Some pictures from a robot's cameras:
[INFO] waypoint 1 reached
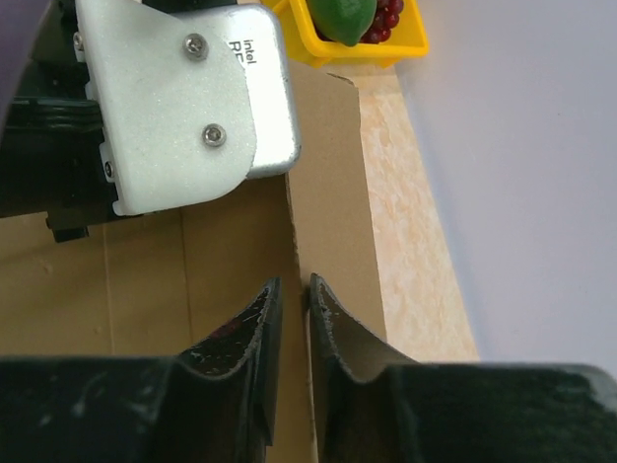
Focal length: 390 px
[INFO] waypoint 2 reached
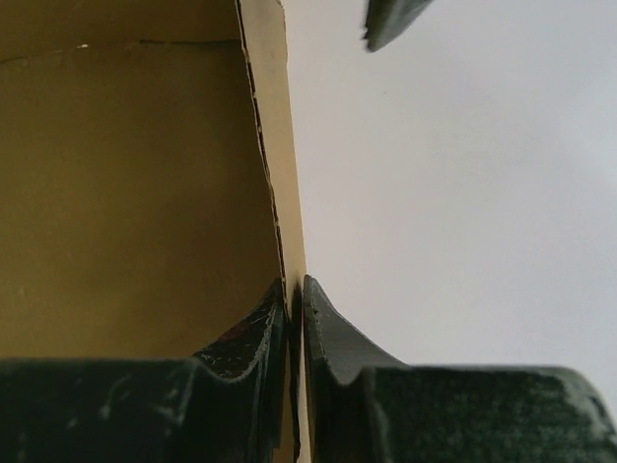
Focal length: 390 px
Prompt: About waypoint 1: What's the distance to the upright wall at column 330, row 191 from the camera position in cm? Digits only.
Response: 18.6

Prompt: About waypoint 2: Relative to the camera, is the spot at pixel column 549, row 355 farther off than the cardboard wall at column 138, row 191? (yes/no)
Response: Yes

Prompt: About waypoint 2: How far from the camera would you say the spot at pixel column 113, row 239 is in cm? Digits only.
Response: 17.1

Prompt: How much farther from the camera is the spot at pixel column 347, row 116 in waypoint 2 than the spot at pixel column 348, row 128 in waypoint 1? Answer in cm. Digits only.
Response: 33.4

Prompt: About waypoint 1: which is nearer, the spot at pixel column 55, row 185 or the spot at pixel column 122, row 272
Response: spot at pixel column 55, row 185

